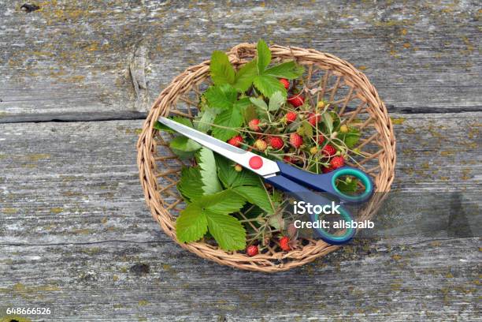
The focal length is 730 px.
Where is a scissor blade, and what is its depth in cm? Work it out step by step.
Position in the image: (224, 148)
Endpoints: (159, 118), (276, 172)
Size in pixels = √((276 - 159)² + (172 - 118)²) = 129 px
Actual size ≈ 12.1 cm
Depth = focal length × actual size / size in pixels = 730 × 12.1 / 129 = 68.5 cm
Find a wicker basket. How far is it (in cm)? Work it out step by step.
Position in the image: (317, 86)
Endpoints: (142, 183), (385, 110)
Size in pixels = √((385 - 142)² + (183 - 110)²) = 254 px
Actual size ≈ 24.9 cm
Depth = focal length × actual size / size in pixels = 730 × 24.9 / 254 = 71.6 cm
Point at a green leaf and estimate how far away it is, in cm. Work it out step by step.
Position in the image: (208, 171)
Endpoints: (204, 147), (213, 192)
Size in pixels = √((213 - 204)² + (192 - 147)²) = 46 px
Actual size ≈ 4.3 cm
Depth = focal length × actual size / size in pixels = 730 × 4.3 / 46 = 68.2 cm
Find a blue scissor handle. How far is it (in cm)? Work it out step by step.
Position in the image: (329, 181)
Endpoints: (280, 170), (372, 190)
Size in pixels = √((372 - 280)² + (190 - 170)²) = 94 px
Actual size ≈ 8.7 cm
Depth = focal length × actual size / size in pixels = 730 × 8.7 / 94 = 67.6 cm
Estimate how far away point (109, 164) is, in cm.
78.1
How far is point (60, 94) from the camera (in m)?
0.80
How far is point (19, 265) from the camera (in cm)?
77.3
